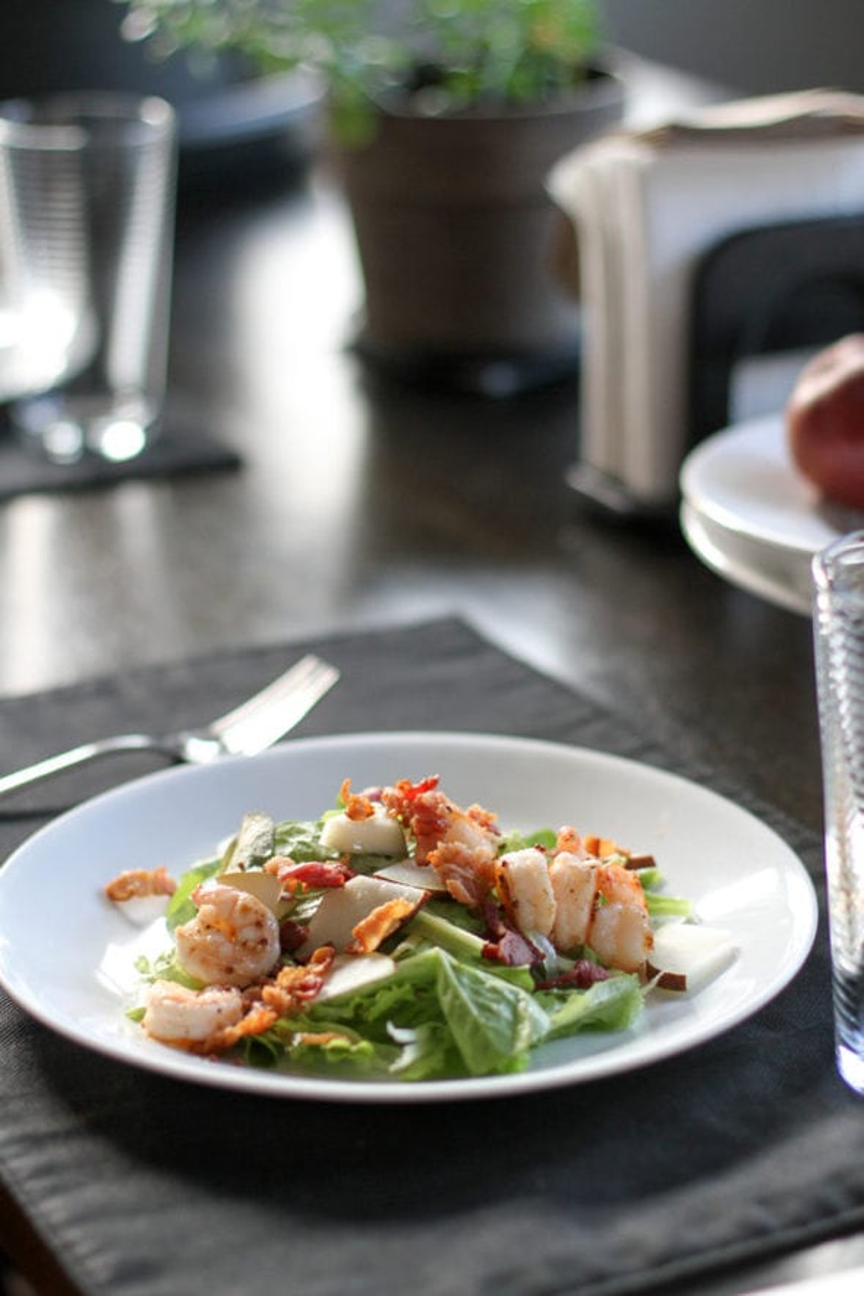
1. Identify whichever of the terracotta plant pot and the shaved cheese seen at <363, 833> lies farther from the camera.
the terracotta plant pot
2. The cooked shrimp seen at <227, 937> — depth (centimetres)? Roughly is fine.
approx. 93 cm
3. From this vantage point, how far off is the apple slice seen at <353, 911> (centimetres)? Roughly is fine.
approx. 95 cm
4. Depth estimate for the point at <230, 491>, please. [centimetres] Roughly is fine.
approx. 162 cm
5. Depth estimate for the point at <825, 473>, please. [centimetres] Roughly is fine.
approx. 129 cm
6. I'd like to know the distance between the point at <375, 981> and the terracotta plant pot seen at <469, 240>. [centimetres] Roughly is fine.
approx. 83 cm
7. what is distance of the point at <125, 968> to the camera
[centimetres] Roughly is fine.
approx. 99 cm
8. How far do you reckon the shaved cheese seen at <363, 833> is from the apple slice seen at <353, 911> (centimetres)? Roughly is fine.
approx. 4 cm
